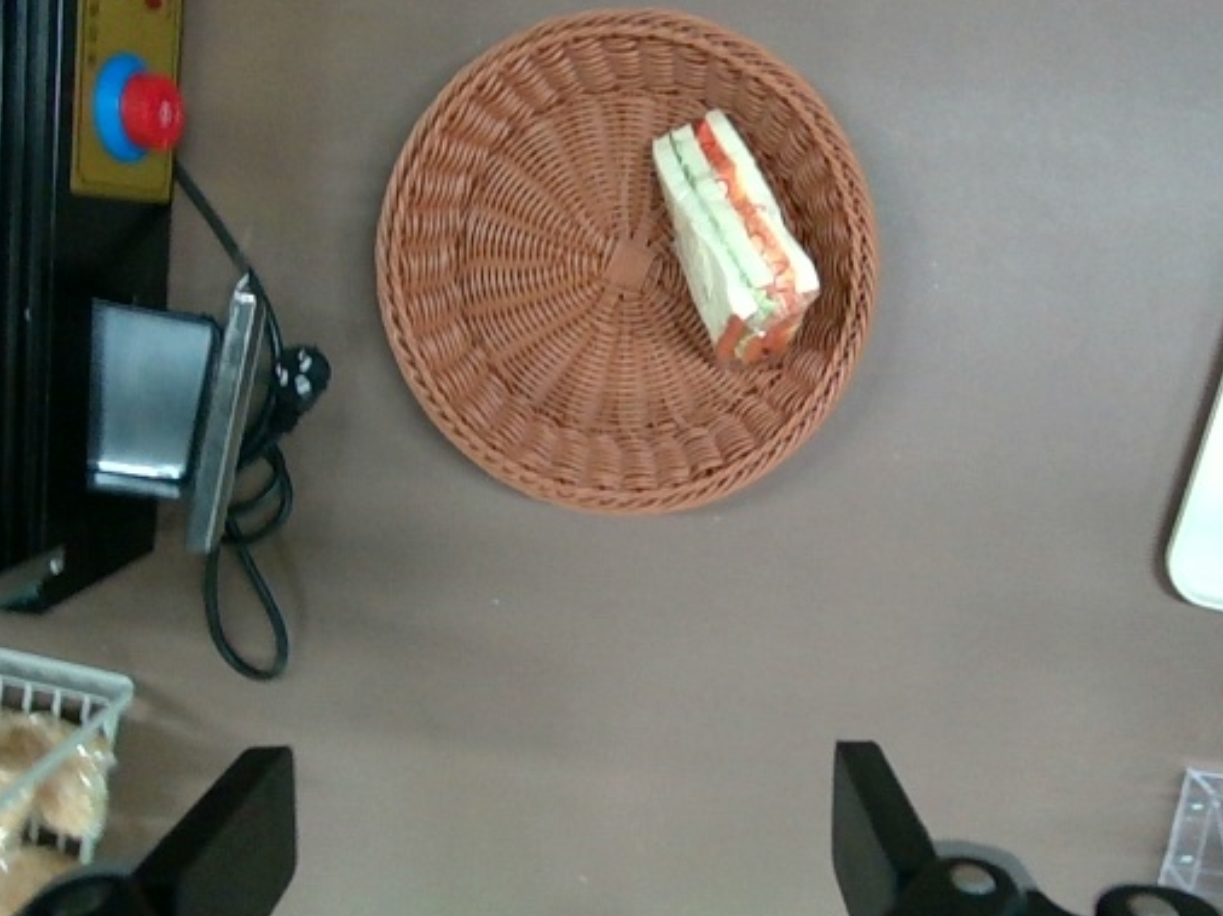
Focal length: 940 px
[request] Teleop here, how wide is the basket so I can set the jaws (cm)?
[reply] 29 centimetres
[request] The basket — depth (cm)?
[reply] 58 centimetres
